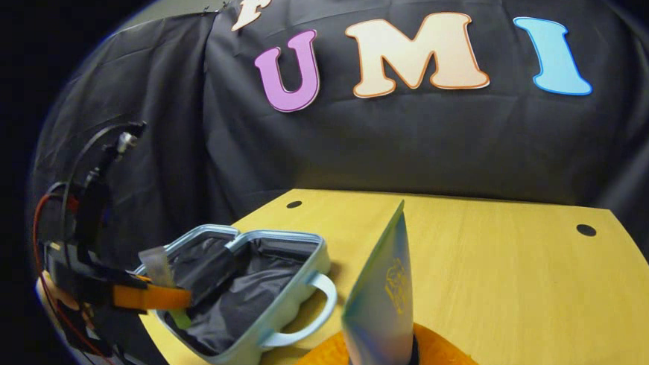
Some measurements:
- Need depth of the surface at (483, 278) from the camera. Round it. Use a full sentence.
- The surface at (483, 278) is at a depth of 30 centimeters.
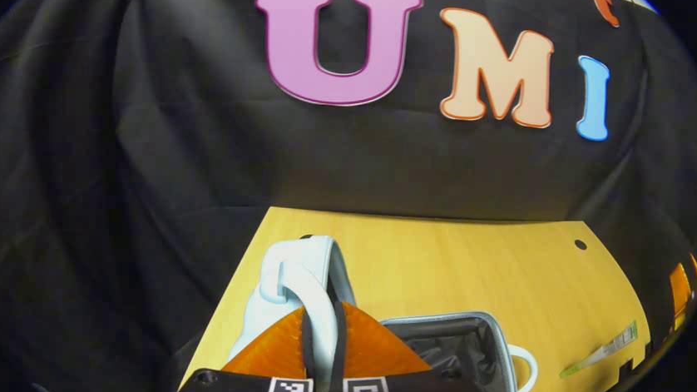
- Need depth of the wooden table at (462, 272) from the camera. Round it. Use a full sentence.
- The wooden table at (462, 272) is at a depth of 55 centimeters.
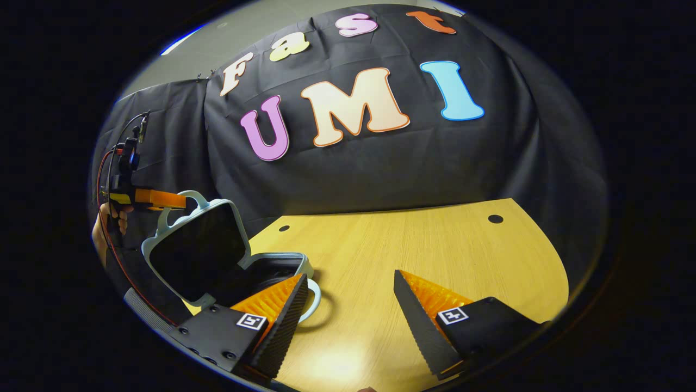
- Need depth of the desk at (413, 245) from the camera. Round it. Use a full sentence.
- The desk at (413, 245) is at a depth of 47 centimeters.
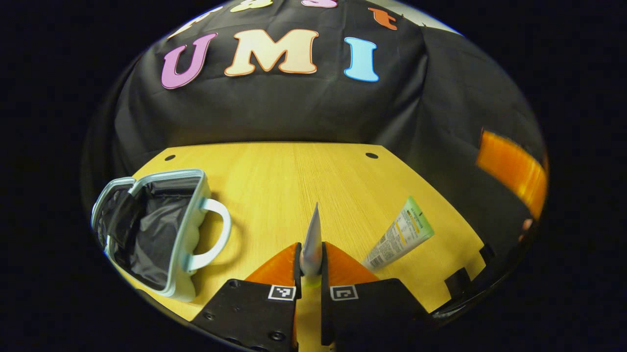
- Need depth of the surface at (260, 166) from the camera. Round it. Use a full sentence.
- The surface at (260, 166) is at a depth of 45 centimeters.
